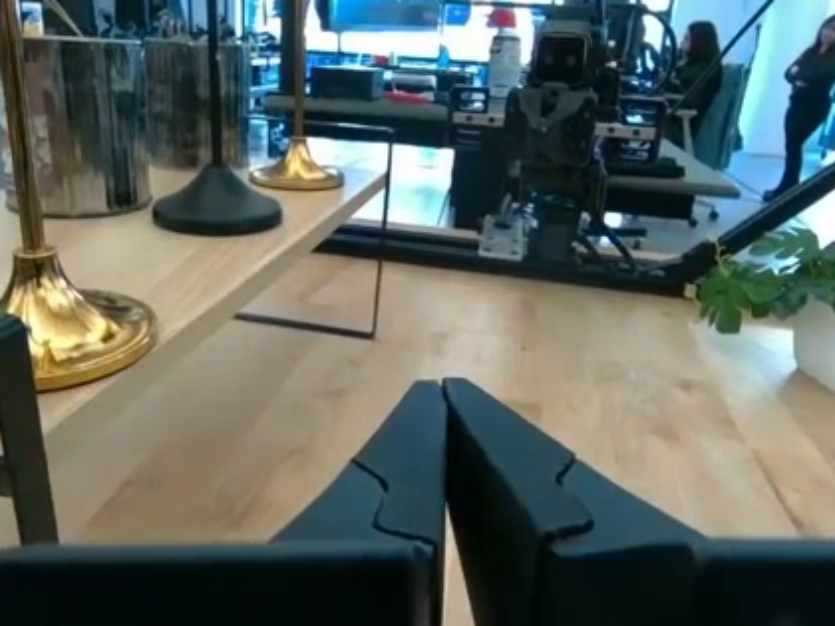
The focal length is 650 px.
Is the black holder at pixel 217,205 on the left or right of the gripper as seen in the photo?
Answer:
left
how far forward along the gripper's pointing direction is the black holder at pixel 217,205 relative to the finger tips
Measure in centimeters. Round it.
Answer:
23 cm
